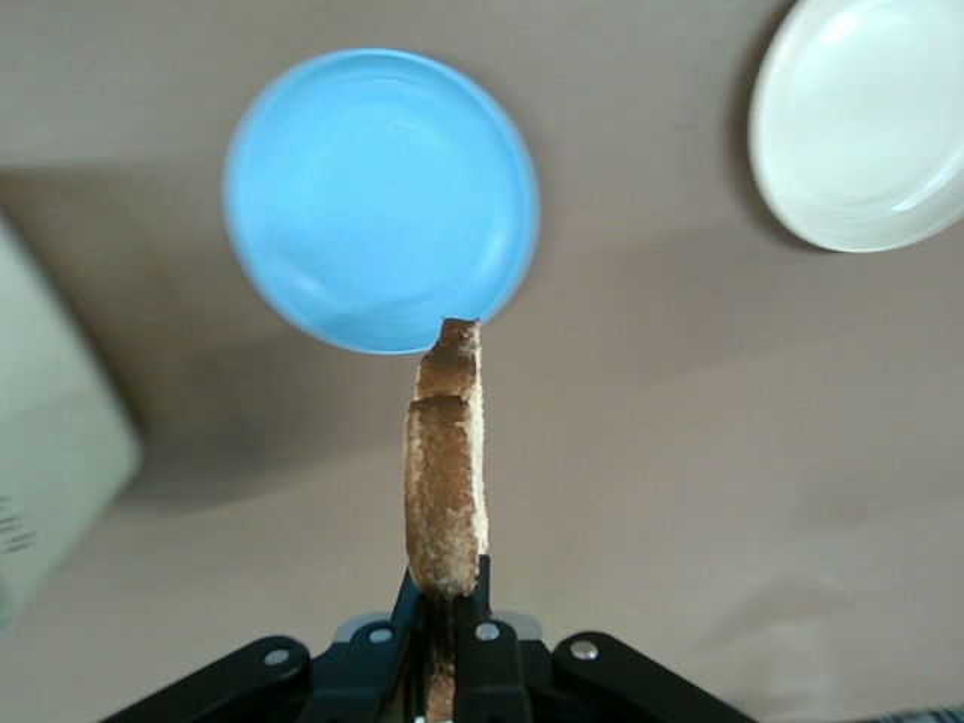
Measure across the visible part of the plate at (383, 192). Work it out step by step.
True span ~ 20.4 cm
Opposite edges: (241, 261), (520, 135)
Span in pixels = sqrt((520 - 241)**2 + (261 - 135)**2) = 306 px
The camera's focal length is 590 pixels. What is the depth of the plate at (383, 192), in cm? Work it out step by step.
Distance from the camera = focal length * true span / span in pixels = 590 * 20.4 / 306 = 39.3 cm
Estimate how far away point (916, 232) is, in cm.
42.2
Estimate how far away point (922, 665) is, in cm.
66.6
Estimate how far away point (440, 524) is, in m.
0.138
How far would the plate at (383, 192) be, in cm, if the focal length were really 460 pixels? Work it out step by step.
Distance from the camera = focal length * true span / span in pixels = 460 * 20.4 / 306 = 30.7 cm
